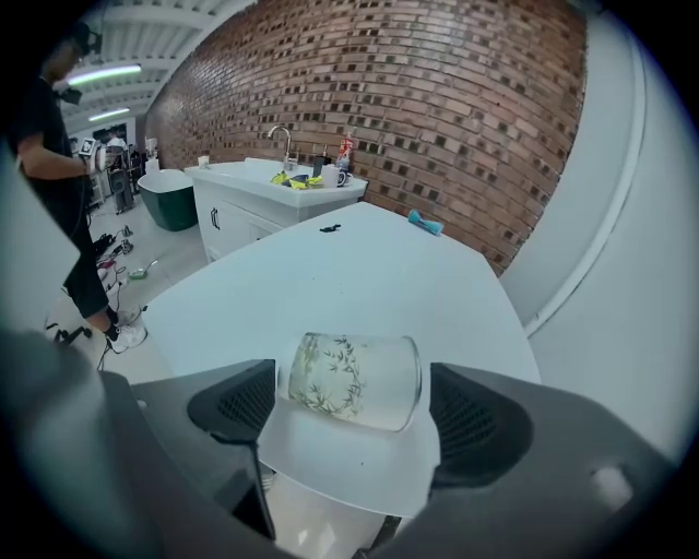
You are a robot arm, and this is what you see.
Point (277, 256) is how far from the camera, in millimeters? 261 millimeters
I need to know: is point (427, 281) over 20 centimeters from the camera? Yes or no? yes
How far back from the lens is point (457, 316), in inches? 10.2 inches
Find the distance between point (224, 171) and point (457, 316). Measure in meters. 1.188 meters
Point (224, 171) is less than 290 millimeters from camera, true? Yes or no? no
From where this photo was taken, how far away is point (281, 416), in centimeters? 10.5 centimeters
